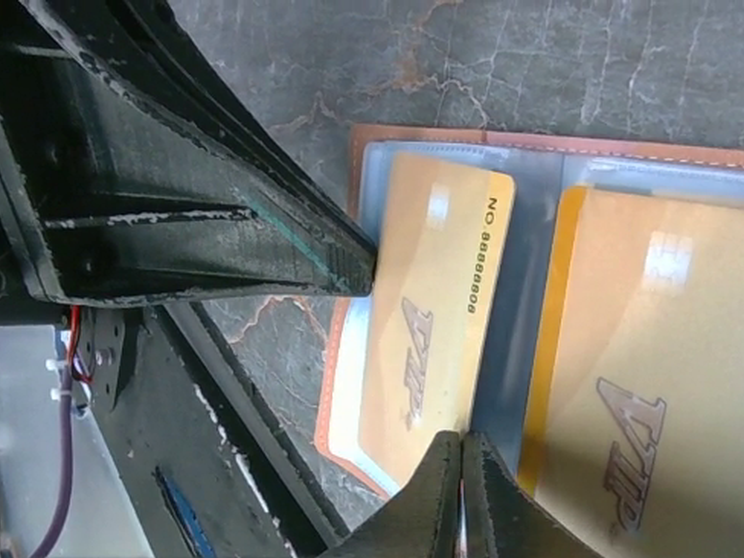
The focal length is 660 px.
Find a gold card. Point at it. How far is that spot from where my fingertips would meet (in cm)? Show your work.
Where the fingertips would meet: pixel (464, 444), depth ≈ 14.9 cm
Gold card: pixel (447, 212), depth ≈ 15.5 cm
Ahead = object depth - fingertip depth = 15.5 - 14.9 = 0.6 cm
Right of the fingertips ≈ -0.4 cm
Down from the fingertips ≈ -5.4 cm
Distance = √(ahead² + right² + down²) = √(0.6² + (-0.4)² + (-5.4)²) = 5.4 cm
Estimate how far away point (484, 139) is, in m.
0.16
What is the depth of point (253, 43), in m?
0.24
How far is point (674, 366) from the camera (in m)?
0.12
